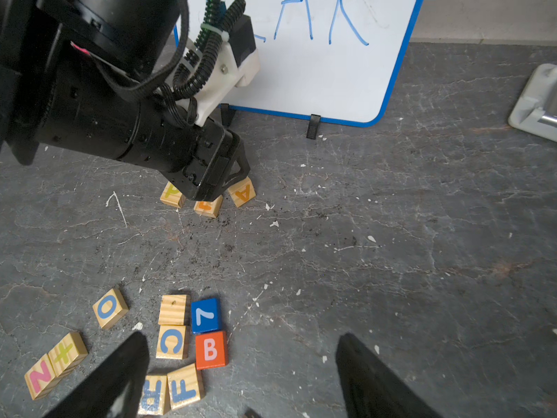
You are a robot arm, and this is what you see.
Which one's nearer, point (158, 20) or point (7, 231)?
In the comparison between point (158, 20) and point (7, 231), the closer to the camera is point (158, 20).
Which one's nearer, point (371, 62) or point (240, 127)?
In the comparison between point (371, 62) and point (240, 127), the closer to the camera is point (371, 62).
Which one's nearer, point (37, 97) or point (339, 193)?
In the comparison between point (37, 97) and point (339, 193), the closer to the camera is point (37, 97).
